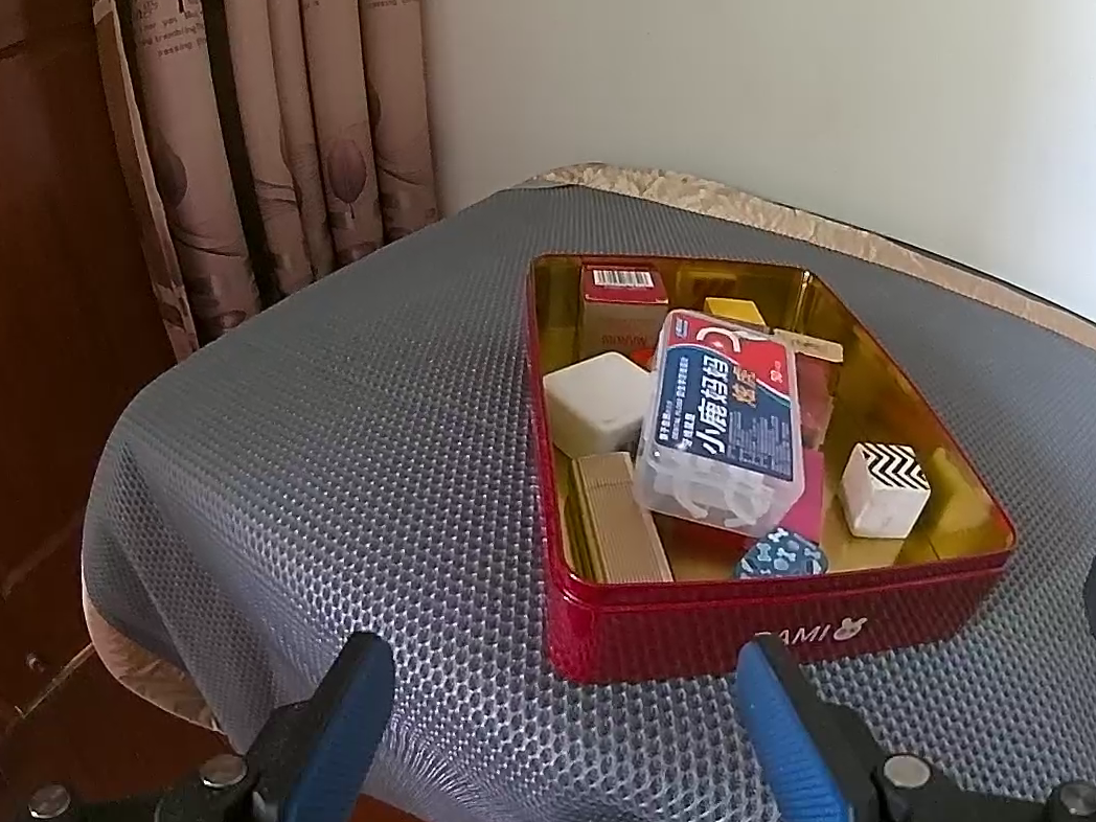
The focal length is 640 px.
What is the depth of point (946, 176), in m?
0.508
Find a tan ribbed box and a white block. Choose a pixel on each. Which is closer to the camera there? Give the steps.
Tan ribbed box: pixel (618, 520), depth ≈ 23.9 cm
White block: pixel (597, 400), depth ≈ 27.9 cm
Comparison: 23.9 < 27.9
Closer: tan ribbed box
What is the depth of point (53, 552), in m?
0.708
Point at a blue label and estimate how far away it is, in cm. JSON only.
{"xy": [723, 426], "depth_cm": 23.0}
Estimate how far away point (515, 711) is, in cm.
20.8
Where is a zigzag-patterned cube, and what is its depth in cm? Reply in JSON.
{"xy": [885, 488], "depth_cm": 24.6}
